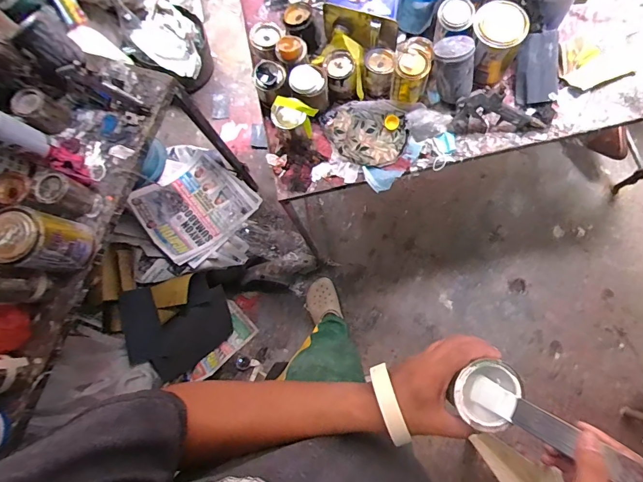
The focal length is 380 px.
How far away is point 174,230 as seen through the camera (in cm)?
130.6

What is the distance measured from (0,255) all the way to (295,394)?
22.47 inches

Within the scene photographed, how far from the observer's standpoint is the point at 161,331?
4.294 feet

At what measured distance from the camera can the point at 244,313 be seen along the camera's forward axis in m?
1.528

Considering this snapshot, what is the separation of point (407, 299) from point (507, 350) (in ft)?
1.363

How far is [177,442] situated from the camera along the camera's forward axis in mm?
356

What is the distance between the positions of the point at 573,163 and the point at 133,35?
187.3 centimetres

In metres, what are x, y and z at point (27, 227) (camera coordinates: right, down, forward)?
(-0.495, -0.022, 0.707)

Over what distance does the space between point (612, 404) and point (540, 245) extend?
0.621m

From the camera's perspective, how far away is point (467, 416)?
0.384 m

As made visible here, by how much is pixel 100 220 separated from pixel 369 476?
74.7 centimetres

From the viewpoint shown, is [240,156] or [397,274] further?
[240,156]

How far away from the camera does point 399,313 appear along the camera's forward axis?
1.449 meters

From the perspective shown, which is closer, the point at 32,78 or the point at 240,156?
the point at 32,78

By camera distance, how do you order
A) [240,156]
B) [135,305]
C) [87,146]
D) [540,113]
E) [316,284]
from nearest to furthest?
[540,113], [87,146], [135,305], [316,284], [240,156]

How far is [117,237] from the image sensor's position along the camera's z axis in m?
1.295

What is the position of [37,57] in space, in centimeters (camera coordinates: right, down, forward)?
(-61.9, -40.6, 91.6)

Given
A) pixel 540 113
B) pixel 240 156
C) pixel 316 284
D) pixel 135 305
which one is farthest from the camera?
pixel 240 156

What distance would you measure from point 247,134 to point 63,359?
1040 mm

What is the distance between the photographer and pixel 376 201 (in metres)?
1.544

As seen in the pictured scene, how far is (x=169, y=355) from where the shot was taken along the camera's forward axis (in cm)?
134.8

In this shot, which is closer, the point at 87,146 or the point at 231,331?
the point at 87,146

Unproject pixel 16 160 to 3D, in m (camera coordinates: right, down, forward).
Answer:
(-0.611, -0.163, 0.845)
